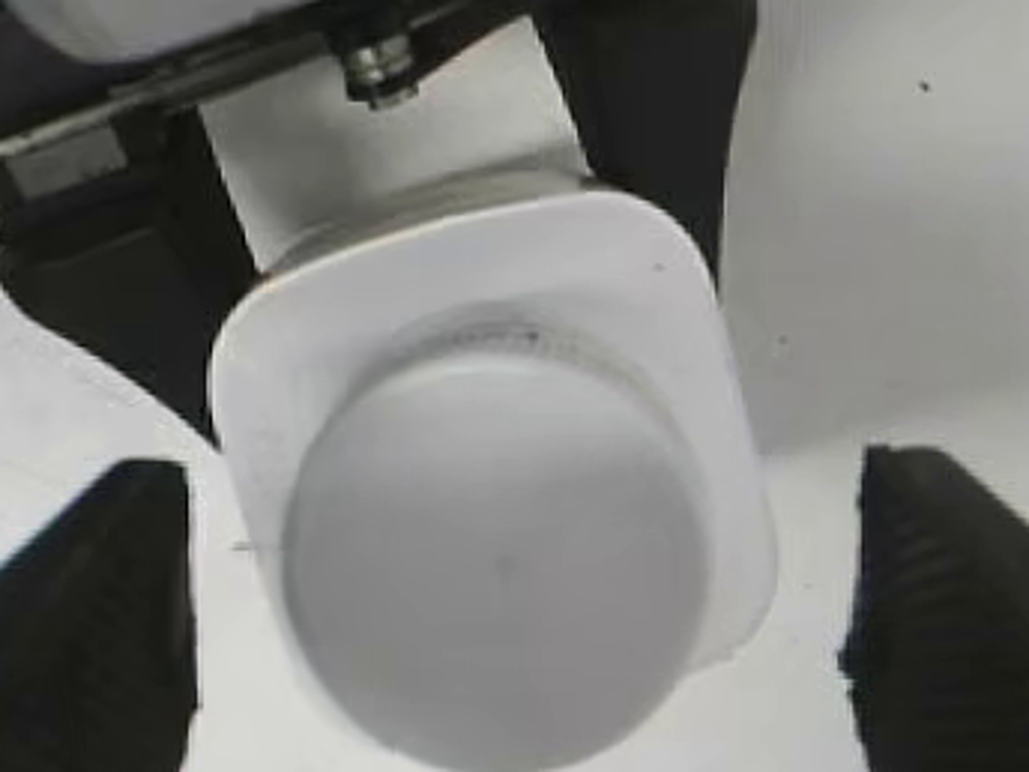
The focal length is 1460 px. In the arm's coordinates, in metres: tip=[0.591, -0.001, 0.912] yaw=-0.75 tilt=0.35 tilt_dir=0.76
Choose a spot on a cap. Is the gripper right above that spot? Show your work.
Cap: pixel (495, 581)
Where the gripper would land: (527, 529)
Error right in the image: about -0.002 m
Error up in the image: about -0.005 m
Image right, in the arm's axes = (cos(yaw), sin(yaw)) = (cos(-0.75), sin(-0.75)) = (0.732, -0.682)
Image up, in the arm's axes = (-sin(yaw), cos(yaw)) = (0.682, 0.732)
Move = error right * image right + error up * image up = -0.002 * (0.732, -0.682) + (-0.005) * (0.682, 0.732) = (-0.005, -0.002) m
Target = tip + move = (0.591, -0.001) + (-0.005, -0.002) = (0.586, -0.003) m
Distance to move = sqrt((-0.005)^2 + (-0.002)^2) = 0.005 m
Lined up (within 0.02 m)? 0.005 < 0.02, so yes
